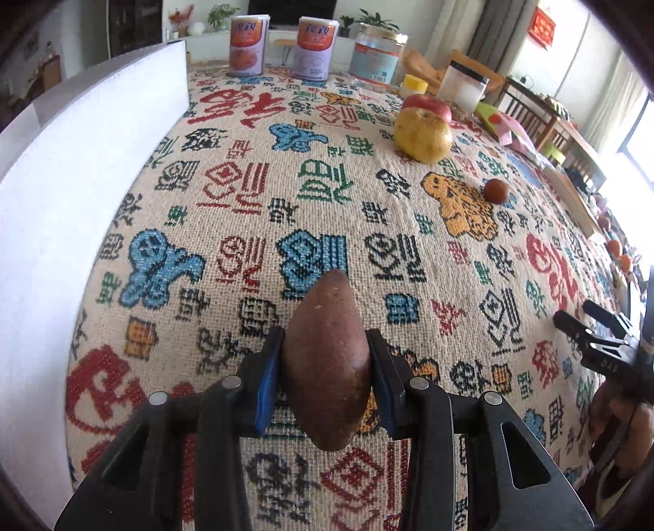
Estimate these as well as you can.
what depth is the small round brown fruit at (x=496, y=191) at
That's 22.3 centimetres.
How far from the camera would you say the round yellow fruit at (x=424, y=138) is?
It's 21.1 centimetres away.
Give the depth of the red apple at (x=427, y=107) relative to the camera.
Around 24.1 centimetres.
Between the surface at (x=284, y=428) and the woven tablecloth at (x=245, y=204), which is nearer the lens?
the surface at (x=284, y=428)
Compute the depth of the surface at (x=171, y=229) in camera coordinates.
Looks like 14.5 centimetres.
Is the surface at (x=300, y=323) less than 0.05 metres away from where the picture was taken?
No
